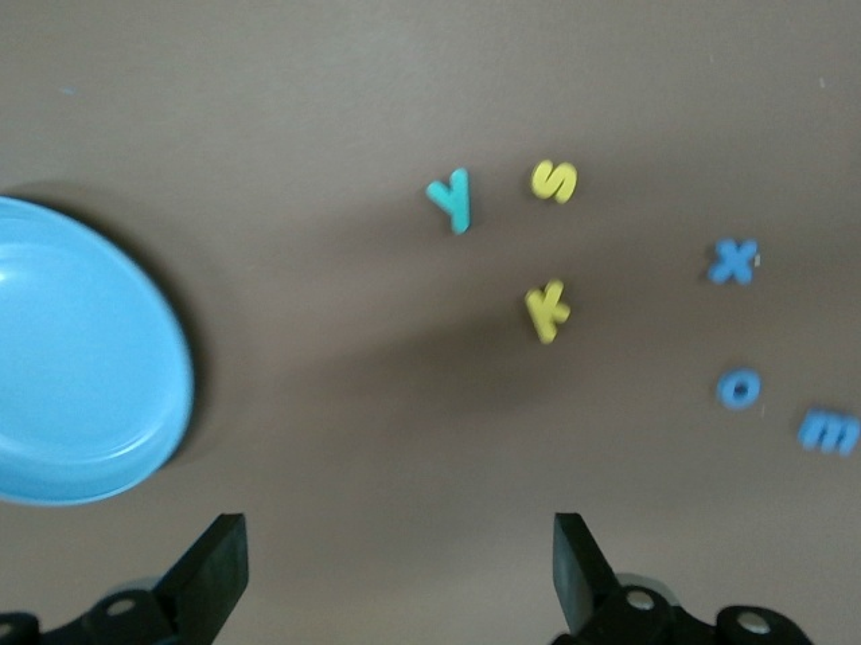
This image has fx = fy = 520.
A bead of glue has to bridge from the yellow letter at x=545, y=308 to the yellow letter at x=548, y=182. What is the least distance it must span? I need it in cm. 4.7 cm.
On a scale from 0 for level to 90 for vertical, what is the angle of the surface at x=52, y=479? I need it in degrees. 27 deg.
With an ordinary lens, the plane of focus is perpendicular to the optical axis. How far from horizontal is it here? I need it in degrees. 19 deg.
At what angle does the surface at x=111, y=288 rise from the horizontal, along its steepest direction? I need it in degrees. 16 deg.
